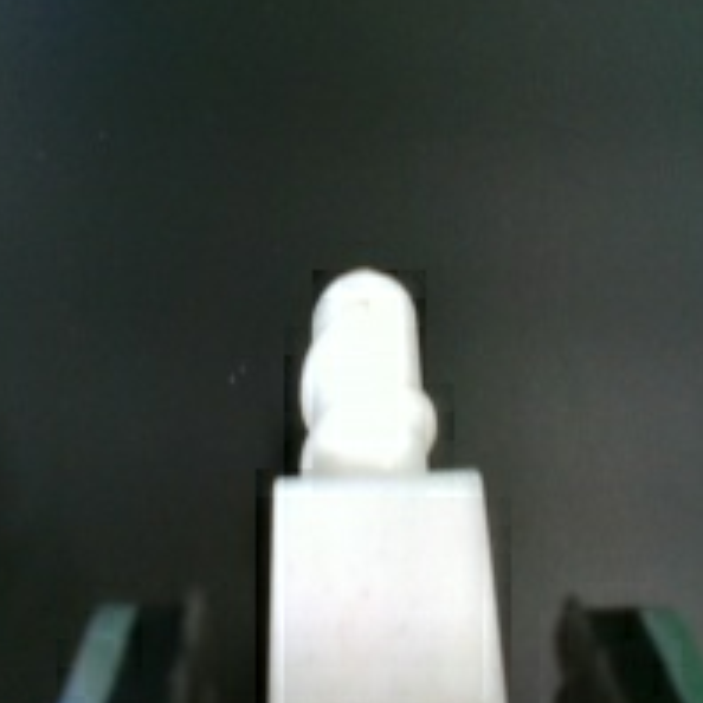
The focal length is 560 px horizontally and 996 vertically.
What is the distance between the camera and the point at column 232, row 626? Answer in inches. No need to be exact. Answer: The point at column 232, row 626 sits about 4 in away.
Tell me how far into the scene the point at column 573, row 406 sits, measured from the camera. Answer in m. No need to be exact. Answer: Depth: 0.12 m.
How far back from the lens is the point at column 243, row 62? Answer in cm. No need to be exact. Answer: Around 15 cm.
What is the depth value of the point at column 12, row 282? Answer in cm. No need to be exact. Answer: Depth: 13 cm.
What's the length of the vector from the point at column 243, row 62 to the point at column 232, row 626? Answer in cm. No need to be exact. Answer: The distance is about 9 cm.
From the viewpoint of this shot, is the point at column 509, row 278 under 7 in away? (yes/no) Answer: yes
